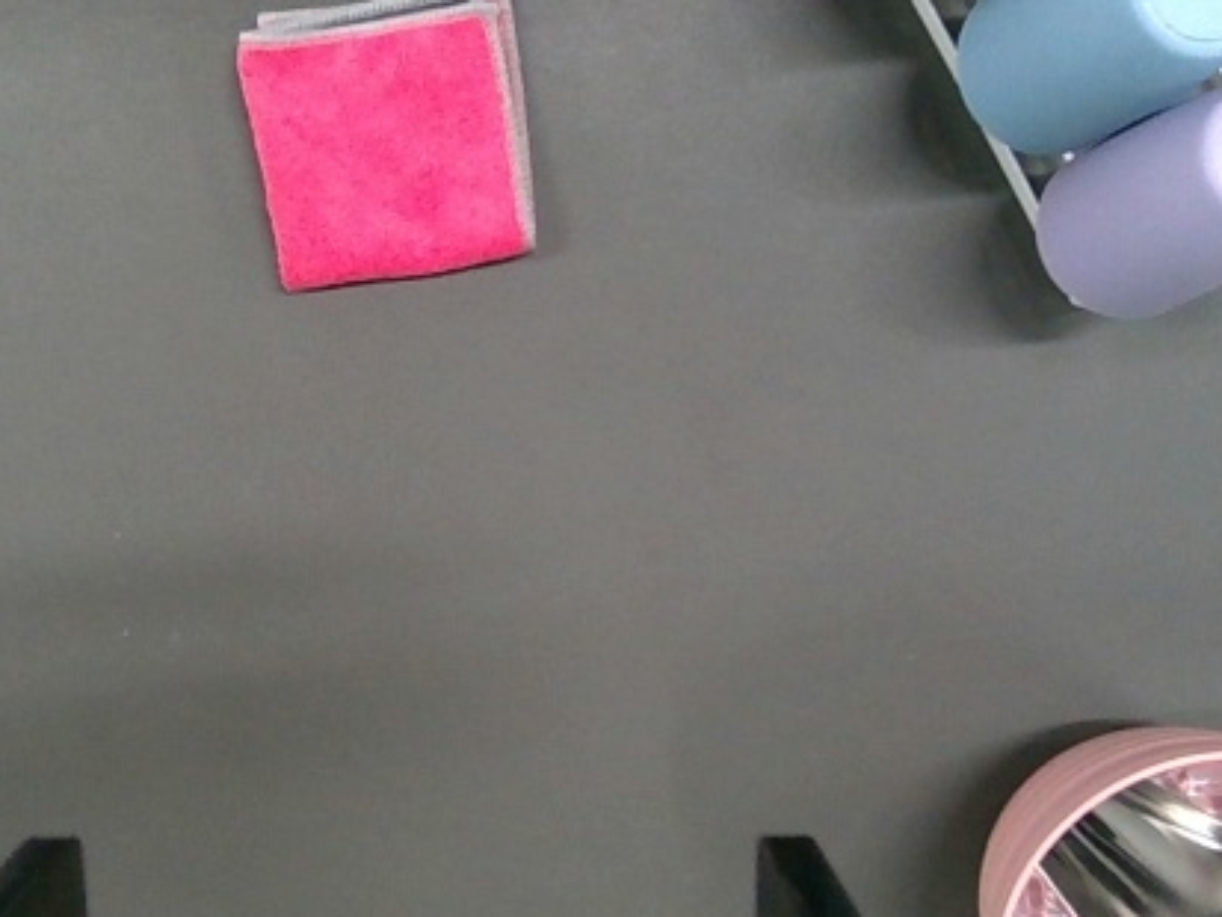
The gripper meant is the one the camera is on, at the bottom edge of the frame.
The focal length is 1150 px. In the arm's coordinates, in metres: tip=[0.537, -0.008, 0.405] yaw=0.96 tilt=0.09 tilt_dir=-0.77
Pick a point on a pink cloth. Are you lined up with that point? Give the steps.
Pink cloth: pixel (386, 102)
Spot straight below the gripper: (457, 429)
Error right in the image ≈ -0.029 m
Error up in the image ≈ 0.153 m
Image right, in the arm's axes = (cos(yaw), sin(yaw)) = (cos(0.96), sin(0.96)) = (0.574, 0.819)
Image up, in the arm's axes = (-sin(yaw), cos(yaw)) = (-0.819, 0.574)
Move = error right × image right + error up × image up = -0.029 × (0.574, 0.819) + 0.153 × (-0.819, 0.574) = (-0.142, 0.064) m
Goal = tip + move = (0.537, -0.008) + (-0.142, 0.064) = (0.395, 0.056) m
Distance to move = √((-0.142)² + 0.064²) = 0.156 m
Lined up (within 0.02 m)? 0.156 ≥ 0.02, so no
